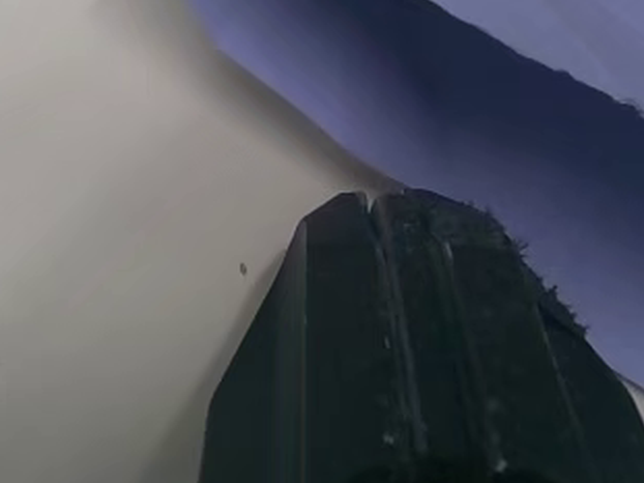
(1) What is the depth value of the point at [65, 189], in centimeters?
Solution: Around 9.6 centimeters
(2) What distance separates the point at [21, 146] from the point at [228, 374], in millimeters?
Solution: Around 46 millimeters
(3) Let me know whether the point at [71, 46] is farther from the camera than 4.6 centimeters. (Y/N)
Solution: Y
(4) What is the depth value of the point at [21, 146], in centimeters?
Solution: Around 9.7 centimeters
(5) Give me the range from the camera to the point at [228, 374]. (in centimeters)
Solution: Around 6.9 centimeters
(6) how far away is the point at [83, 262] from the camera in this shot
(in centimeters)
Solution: Around 9.2 centimeters
